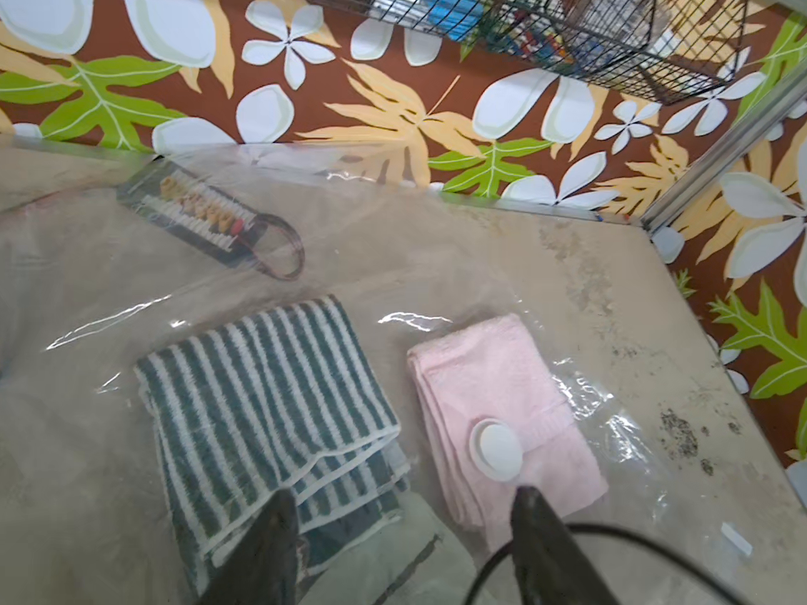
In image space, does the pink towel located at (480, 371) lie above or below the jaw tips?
above
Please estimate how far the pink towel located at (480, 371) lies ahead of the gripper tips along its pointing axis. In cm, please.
33.1 cm
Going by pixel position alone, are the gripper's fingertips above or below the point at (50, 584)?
above
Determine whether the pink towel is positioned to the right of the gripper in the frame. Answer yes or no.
yes
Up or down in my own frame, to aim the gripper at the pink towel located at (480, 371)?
down
